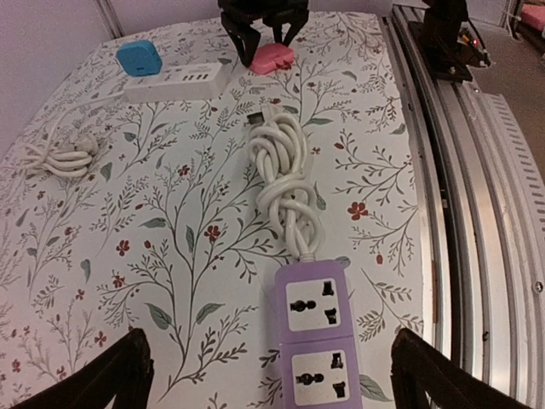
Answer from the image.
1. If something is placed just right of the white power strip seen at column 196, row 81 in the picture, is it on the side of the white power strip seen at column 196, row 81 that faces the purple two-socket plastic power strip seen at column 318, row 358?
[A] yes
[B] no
[A] yes
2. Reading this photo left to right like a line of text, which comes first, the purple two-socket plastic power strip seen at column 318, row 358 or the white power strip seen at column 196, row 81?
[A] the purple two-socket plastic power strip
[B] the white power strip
[B] the white power strip
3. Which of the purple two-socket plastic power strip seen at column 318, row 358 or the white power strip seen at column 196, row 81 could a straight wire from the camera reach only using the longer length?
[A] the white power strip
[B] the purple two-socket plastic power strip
[A] the white power strip
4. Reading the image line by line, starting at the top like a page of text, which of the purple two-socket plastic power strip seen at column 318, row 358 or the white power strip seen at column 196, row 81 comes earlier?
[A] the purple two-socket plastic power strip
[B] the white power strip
[B] the white power strip
